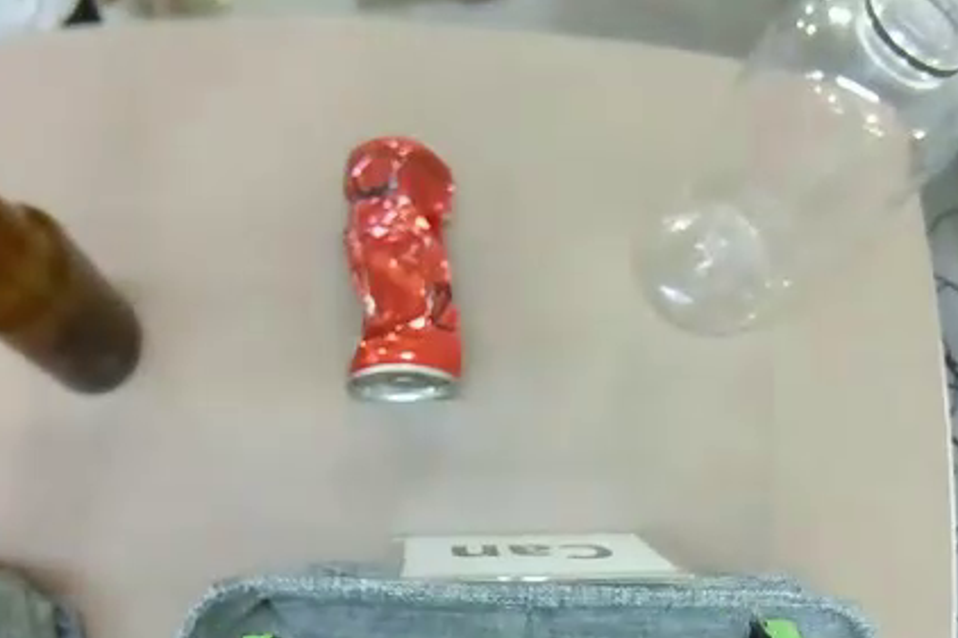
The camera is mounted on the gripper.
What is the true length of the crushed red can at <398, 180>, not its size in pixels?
~126 millimetres.
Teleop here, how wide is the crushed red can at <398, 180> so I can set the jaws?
~45 millimetres.
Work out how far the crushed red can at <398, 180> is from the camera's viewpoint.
~372 millimetres.
